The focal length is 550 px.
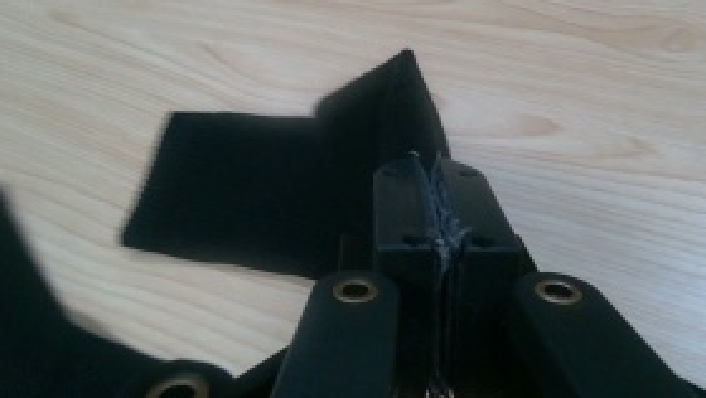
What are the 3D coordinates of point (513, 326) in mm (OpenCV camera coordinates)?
(21, 17, 73)

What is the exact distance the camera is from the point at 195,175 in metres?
0.256

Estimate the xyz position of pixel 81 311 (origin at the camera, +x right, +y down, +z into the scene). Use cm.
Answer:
(-11.5, 4.8, 23.7)

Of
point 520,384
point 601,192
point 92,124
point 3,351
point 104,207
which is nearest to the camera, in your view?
point 520,384

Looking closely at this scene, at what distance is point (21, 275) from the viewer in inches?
9.79

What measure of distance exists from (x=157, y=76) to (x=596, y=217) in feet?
0.750

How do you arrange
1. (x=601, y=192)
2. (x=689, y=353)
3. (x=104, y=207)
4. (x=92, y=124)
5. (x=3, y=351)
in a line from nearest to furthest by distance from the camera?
(x=689, y=353) → (x=601, y=192) → (x=3, y=351) → (x=104, y=207) → (x=92, y=124)

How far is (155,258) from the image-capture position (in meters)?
0.241

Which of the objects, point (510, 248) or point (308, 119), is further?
point (308, 119)

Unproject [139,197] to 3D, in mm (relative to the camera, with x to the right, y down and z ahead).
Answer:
(-99, -1, 259)

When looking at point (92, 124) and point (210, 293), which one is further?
point (92, 124)

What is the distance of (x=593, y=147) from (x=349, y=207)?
4.03 inches

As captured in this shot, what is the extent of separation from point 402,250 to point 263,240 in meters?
0.159

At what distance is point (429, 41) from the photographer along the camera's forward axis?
0.263 metres

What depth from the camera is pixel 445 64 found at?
0.835 ft

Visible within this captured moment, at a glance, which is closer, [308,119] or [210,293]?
[210,293]

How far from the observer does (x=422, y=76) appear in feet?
0.835

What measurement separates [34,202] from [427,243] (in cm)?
25.4

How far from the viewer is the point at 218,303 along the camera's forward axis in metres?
0.224

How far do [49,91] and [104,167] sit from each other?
7.5cm

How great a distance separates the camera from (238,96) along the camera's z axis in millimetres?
275

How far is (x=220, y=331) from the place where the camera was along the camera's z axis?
0.218 metres
